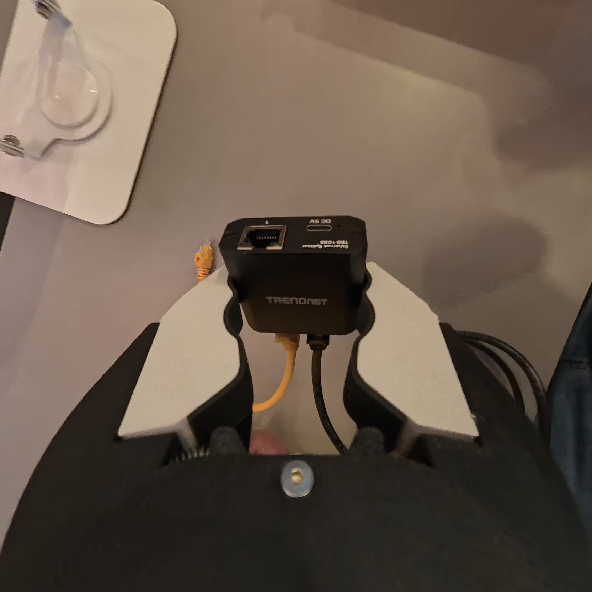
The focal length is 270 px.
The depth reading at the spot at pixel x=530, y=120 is 246 millimetres.
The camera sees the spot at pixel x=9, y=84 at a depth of 279 millimetres.
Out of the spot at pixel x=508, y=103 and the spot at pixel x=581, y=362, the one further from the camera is the spot at pixel x=581, y=362.
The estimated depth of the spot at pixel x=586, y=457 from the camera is 271 millimetres.
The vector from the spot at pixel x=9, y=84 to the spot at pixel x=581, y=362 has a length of 659 millimetres.
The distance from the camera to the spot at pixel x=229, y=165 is 273 millimetres.
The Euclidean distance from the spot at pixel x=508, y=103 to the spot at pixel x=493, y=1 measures 93 millimetres.
